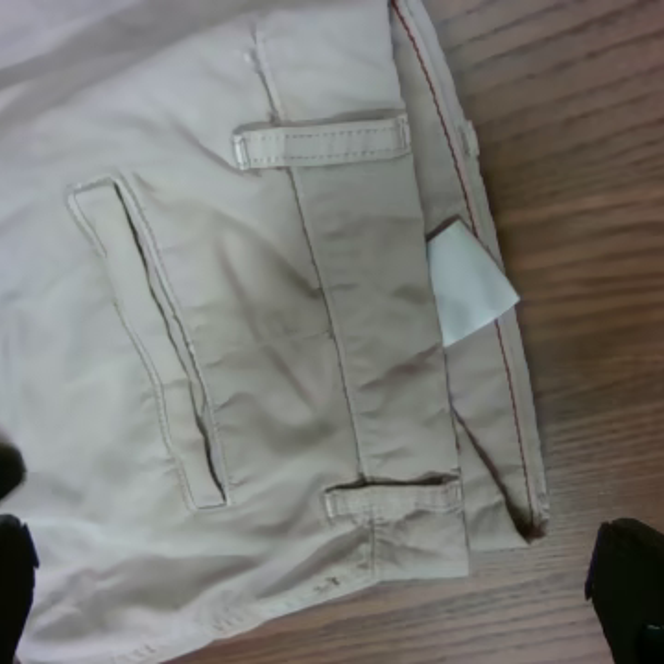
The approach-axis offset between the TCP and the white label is 13.7 cm.
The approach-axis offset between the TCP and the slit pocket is 14.8 cm.
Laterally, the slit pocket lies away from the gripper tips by 6.4 cm left.
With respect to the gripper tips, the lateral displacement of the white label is 5.8 cm right.
